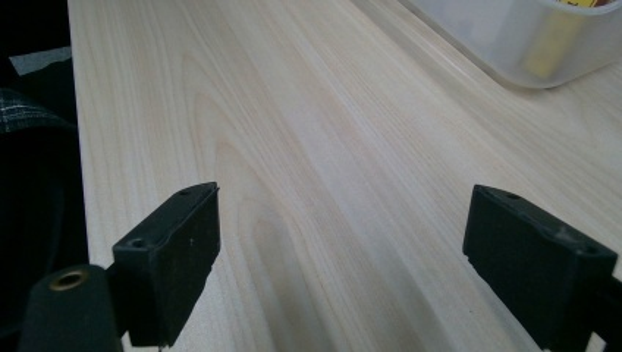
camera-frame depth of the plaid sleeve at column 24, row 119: 8.9 in
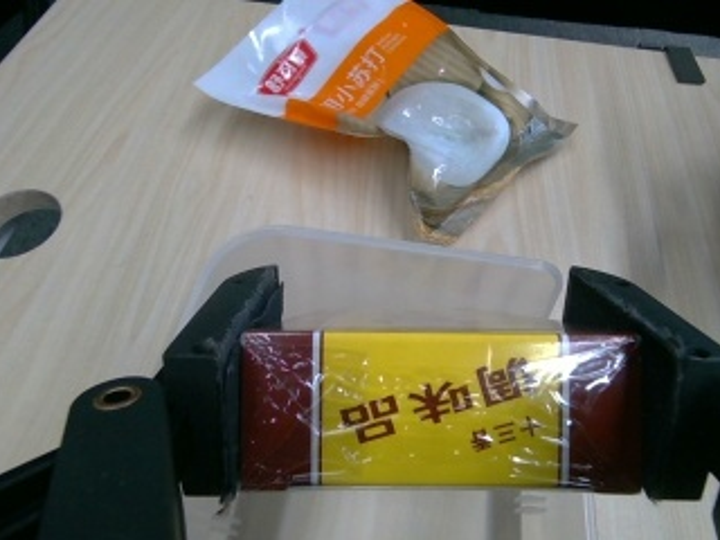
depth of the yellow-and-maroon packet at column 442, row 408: 2.8 in
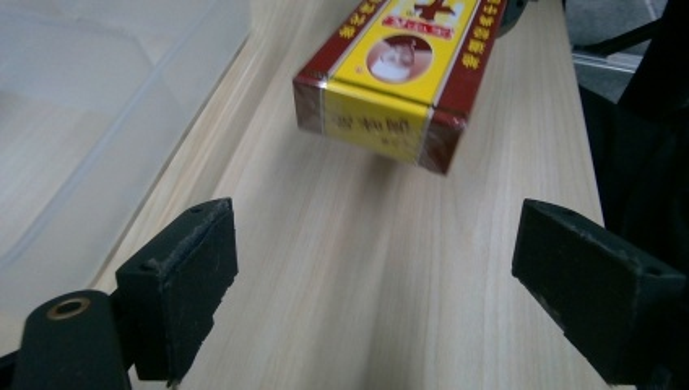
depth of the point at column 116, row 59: 6.3 in
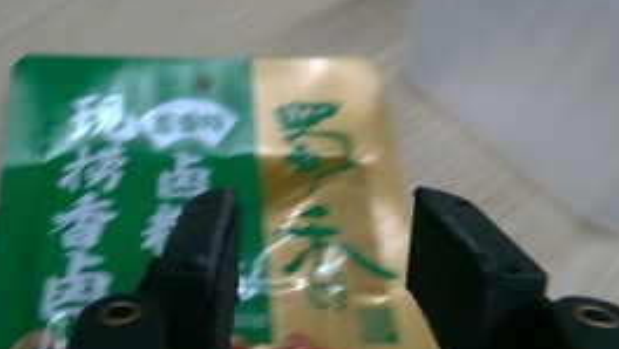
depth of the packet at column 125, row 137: 8.0 in
